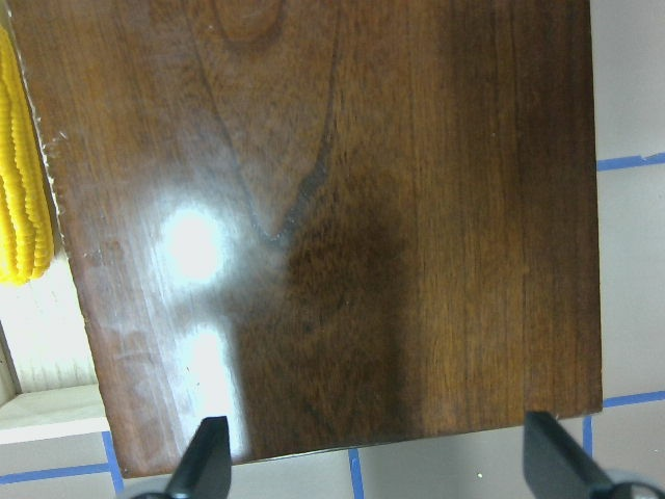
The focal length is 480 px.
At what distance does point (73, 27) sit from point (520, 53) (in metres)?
0.20

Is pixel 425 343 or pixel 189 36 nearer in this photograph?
pixel 189 36

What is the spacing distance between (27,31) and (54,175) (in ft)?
0.21

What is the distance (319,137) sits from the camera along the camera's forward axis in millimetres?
226

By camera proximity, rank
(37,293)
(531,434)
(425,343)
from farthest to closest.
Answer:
1. (37,293)
2. (425,343)
3. (531,434)

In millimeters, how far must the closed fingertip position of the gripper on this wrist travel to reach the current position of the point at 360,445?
105

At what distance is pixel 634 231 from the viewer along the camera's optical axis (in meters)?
0.46

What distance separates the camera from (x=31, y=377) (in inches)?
15.02

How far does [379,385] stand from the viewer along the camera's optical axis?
249 mm

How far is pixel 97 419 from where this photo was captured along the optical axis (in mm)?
303

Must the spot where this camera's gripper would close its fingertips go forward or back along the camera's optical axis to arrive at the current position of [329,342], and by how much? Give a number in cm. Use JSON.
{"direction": "forward", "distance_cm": 8.4}

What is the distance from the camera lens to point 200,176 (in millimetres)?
228

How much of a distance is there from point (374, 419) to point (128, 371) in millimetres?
129

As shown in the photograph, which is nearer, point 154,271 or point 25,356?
point 154,271

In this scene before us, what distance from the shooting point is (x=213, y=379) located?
0.25 meters

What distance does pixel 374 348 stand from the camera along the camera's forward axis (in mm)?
246

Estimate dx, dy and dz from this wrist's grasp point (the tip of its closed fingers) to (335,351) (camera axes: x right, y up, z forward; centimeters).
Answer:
(-1.3, 0.6, 8.5)

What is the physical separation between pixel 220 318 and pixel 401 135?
12.5 centimetres

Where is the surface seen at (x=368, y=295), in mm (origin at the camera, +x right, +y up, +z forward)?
(16, -22, 240)

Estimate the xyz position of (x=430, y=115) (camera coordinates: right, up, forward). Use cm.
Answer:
(4.4, 6.3, 22.5)

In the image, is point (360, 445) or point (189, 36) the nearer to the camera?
point (189, 36)

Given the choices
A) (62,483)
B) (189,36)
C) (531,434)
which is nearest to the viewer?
(531,434)

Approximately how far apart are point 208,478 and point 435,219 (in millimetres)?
156

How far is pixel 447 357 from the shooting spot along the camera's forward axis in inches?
9.74

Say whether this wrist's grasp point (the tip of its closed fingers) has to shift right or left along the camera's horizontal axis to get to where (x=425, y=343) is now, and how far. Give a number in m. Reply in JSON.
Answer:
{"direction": "right", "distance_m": 0.034}

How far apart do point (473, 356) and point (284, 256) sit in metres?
0.11

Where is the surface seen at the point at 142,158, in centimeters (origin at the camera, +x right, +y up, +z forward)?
(-9.0, 4.3, 22.5)
